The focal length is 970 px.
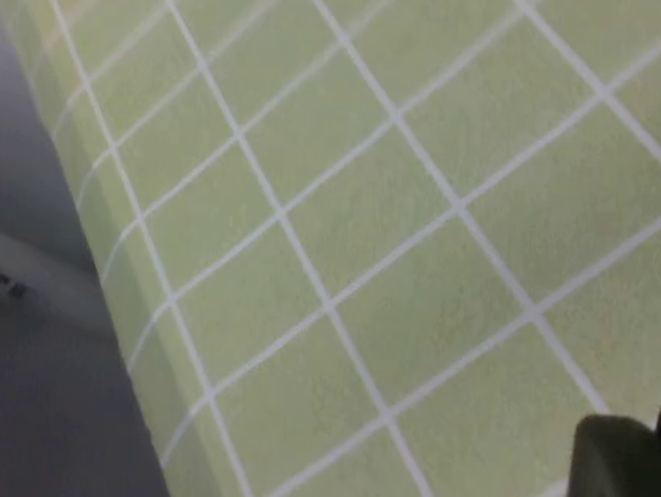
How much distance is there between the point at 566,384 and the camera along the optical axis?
26.0cm

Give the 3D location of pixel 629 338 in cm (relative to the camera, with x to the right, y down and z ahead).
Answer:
(7.7, 2.3, 25.6)

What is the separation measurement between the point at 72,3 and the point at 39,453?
426 millimetres

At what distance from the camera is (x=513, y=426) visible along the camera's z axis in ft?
0.864

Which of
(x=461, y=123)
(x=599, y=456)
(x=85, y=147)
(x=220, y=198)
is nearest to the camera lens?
(x=599, y=456)

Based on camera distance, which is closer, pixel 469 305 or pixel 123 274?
pixel 469 305

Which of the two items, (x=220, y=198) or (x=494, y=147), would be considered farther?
(x=220, y=198)

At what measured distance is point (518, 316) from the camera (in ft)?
0.900

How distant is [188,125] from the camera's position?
0.377m

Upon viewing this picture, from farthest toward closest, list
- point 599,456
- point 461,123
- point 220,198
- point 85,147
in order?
point 85,147 > point 220,198 > point 461,123 > point 599,456

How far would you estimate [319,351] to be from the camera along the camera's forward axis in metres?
0.304

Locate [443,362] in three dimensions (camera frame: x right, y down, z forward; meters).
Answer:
(0.032, 0.033, 0.281)

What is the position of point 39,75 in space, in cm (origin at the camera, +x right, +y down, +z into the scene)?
(-13.7, -8.1, 44.7)

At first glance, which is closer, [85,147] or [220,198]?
[220,198]

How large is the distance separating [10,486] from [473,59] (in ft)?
1.916

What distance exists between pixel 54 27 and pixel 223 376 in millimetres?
217

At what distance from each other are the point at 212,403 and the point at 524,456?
10.8 centimetres

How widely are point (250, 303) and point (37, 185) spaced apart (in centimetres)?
45.5

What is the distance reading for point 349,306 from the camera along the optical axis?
30.5cm

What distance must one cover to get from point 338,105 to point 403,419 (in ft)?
0.383

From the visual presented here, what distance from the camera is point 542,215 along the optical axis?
283mm

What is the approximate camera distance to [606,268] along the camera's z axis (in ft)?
0.876

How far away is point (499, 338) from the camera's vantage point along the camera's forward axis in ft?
0.901
